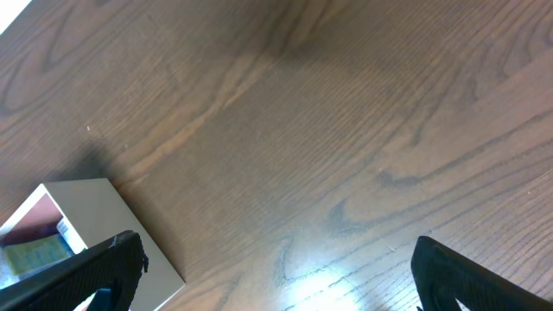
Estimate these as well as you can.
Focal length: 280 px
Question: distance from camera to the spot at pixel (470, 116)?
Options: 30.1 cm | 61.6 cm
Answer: 30.1 cm

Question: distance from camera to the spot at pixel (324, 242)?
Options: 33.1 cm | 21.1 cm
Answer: 33.1 cm

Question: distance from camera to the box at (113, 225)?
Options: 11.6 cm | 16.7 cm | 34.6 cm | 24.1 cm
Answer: 34.6 cm

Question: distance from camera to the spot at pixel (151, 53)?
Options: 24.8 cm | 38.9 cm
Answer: 38.9 cm

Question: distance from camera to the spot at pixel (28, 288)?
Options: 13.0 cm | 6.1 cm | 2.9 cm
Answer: 6.1 cm

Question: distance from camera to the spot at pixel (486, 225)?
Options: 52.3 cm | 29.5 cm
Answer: 29.5 cm

